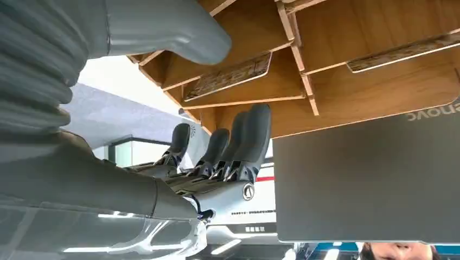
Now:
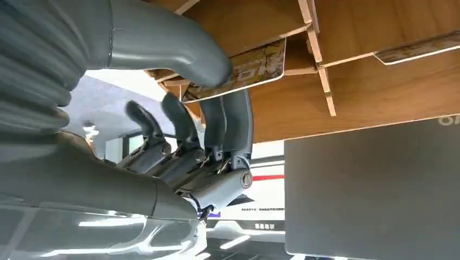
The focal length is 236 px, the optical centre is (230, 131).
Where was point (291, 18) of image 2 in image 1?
[278, 36]
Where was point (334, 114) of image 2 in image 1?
[317, 114]
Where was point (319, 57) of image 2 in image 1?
[302, 66]
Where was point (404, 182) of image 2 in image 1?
[380, 171]
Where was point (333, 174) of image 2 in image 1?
[319, 168]
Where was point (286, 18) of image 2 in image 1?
[274, 37]
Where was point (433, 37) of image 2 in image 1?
[389, 50]
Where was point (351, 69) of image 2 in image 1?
[329, 74]
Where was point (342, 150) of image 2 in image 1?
[325, 146]
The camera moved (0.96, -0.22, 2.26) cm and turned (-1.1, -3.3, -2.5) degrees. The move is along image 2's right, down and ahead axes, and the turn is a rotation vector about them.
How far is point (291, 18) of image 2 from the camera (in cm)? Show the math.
Match in image 1: (278, 36)
Lens distortion: small
Without the rotation = (278, 36) rotated by (1.1, 3.3, 2.5) degrees = (297, 32)
Parallax in y = 32 - 18 = 14 px
Pixels from centre = 32 - 131 = -99 px
Depth = (focal length × move down - pixels from centre × move ahead) / parallax = (236 × (-0.22) - (-99) × 2.26) / 14 = (-51.92 - (-223.74)) / 14 = 171.82 / 14 = 12.3 cm
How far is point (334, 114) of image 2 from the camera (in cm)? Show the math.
Match in image 1: (317, 114)
Lens distortion: small
Without the rotation = (317, 114) rotated by (1.1, 3.3, 2.5) degrees = (334, 113)
Parallax in y = 113 - 114 = -1 px, too small to triangulate
Depth by eye ≈ 16.6 cm
